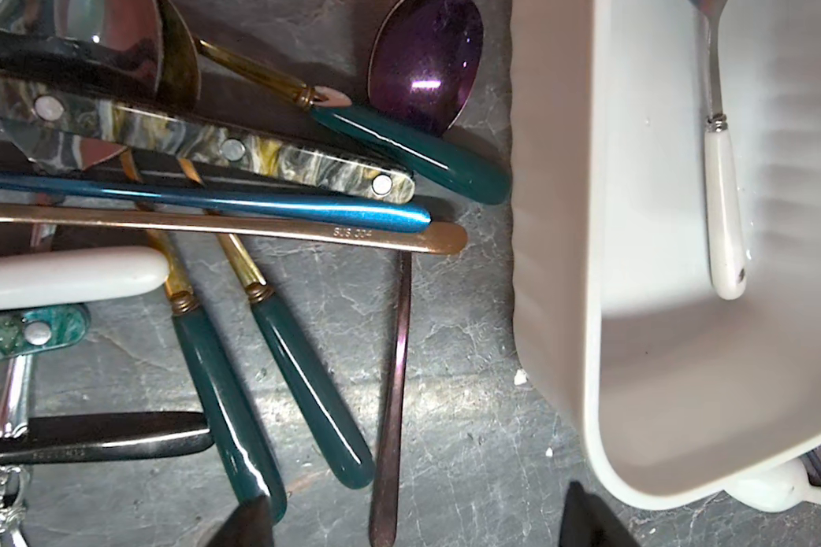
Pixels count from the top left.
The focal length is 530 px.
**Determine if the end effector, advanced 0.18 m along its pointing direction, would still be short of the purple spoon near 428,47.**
Nope.

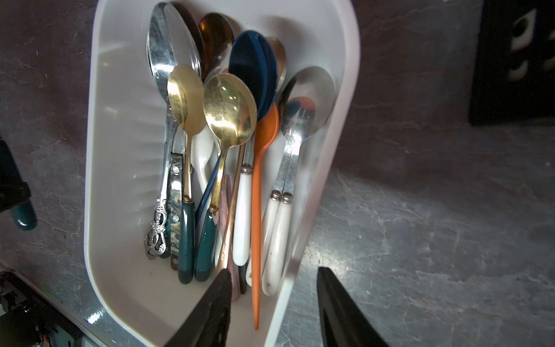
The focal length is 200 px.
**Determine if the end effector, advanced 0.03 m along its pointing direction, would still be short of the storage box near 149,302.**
Yep.

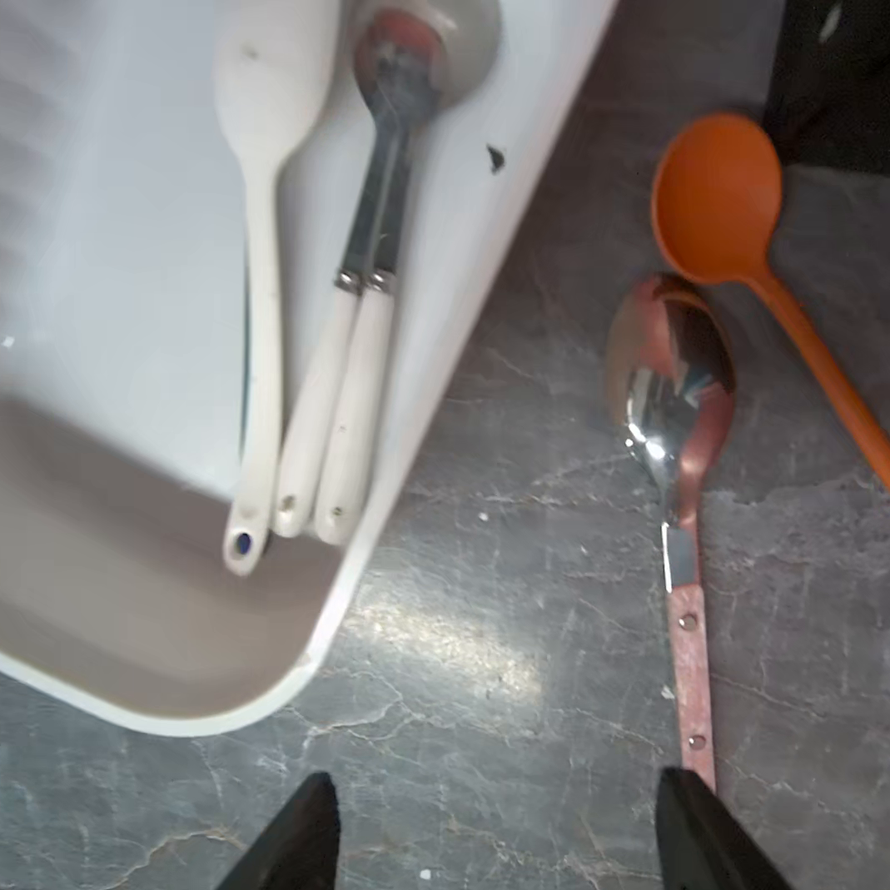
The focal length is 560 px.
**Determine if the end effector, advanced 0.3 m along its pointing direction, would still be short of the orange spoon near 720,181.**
Nope.

